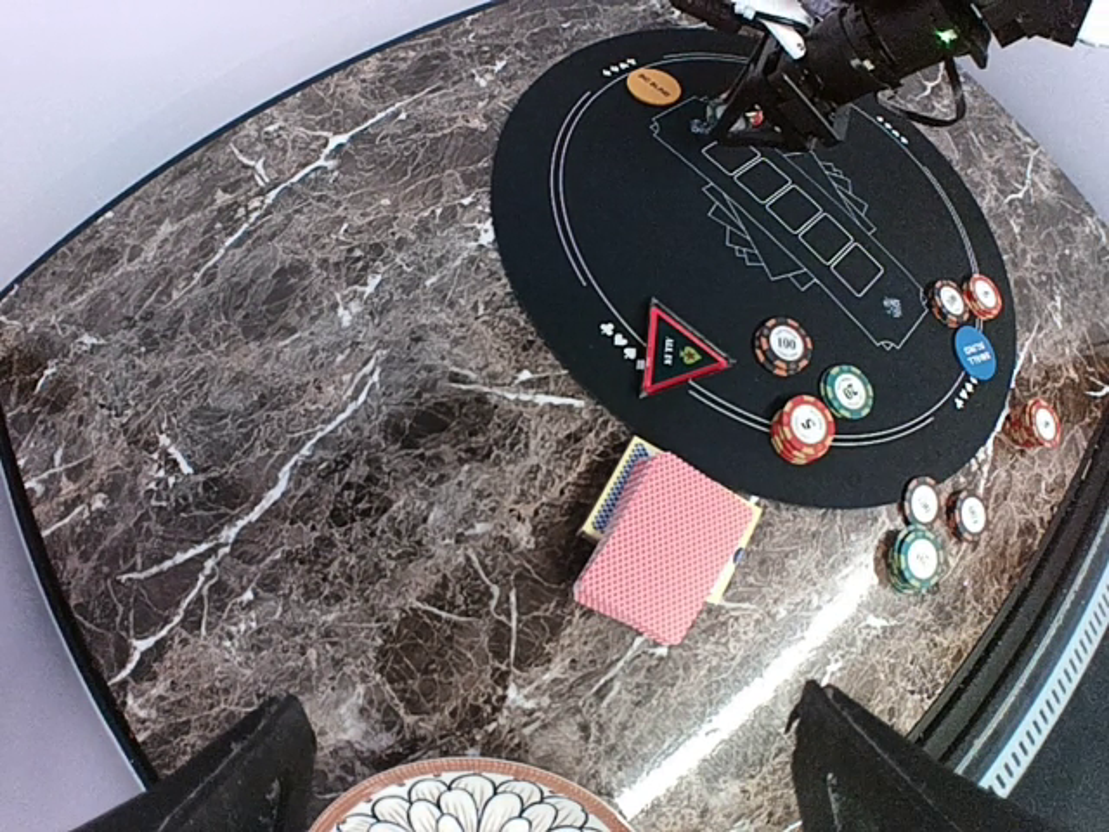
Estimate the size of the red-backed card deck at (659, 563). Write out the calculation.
Actual size ≈ 9.1 cm
Edge pixels: (628, 624), (704, 476)
Apparent size = √((704 - 628)² + (624 - 476)²) = 166 px
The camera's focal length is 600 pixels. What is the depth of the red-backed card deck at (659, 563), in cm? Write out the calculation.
Depth = focal length · actual size / apparent size = 600 · 9.1 / 166 = 32.9 cm
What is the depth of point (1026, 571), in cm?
35.0
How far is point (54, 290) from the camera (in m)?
0.374
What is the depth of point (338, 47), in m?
0.463
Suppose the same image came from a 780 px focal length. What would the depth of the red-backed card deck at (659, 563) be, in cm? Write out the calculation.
Depth = focal length · actual size / apparent size = 780 · 9.1 / 166 = 42.8 cm
